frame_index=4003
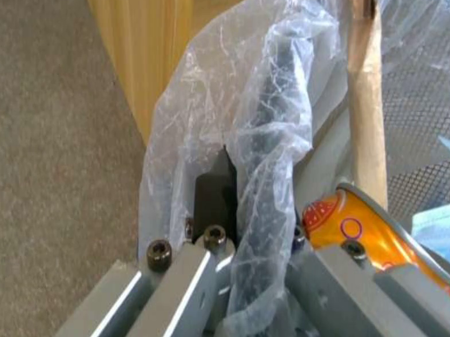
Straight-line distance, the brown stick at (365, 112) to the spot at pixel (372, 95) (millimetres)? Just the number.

7

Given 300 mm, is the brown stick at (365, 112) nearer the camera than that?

yes

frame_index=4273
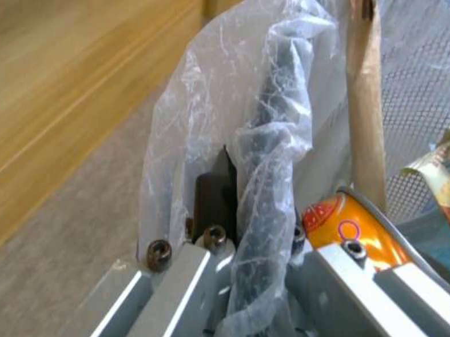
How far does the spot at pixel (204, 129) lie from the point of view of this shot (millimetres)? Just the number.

144

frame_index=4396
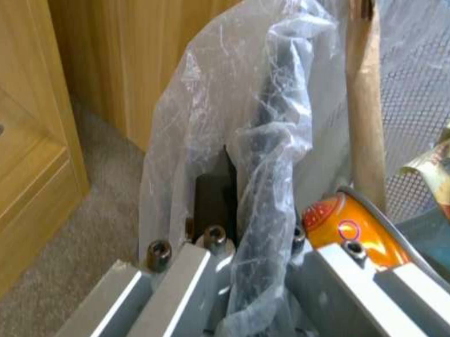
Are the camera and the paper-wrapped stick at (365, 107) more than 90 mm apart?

yes

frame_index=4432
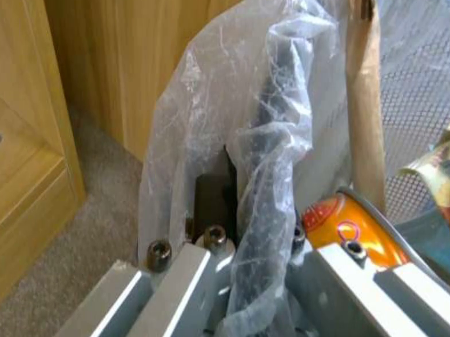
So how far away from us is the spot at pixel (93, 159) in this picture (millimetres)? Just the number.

432

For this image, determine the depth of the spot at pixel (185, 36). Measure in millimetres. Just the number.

287

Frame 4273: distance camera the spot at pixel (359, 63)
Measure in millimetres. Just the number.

150

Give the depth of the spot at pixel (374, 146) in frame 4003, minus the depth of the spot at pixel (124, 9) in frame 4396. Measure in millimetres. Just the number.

-156

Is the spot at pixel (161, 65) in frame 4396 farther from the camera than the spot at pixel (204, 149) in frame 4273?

yes

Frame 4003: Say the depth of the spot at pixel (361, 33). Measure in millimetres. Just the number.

144

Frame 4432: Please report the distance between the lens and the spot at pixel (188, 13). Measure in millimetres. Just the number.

269

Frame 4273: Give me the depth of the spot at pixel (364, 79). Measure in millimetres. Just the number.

151

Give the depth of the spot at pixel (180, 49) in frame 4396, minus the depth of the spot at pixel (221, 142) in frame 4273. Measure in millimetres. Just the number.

165

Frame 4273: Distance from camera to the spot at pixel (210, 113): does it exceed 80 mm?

yes

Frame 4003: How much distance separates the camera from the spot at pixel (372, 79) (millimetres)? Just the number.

147

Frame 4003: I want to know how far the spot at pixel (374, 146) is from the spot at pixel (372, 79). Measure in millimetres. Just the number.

27

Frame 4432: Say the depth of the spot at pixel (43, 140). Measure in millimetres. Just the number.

331

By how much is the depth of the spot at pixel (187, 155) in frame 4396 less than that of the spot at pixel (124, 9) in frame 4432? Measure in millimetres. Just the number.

172

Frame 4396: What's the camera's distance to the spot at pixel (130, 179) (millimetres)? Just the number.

417

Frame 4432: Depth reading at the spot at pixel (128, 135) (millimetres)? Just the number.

423

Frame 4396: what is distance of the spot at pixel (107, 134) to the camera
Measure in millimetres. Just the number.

444

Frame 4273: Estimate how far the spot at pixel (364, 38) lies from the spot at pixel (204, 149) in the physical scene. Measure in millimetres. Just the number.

94

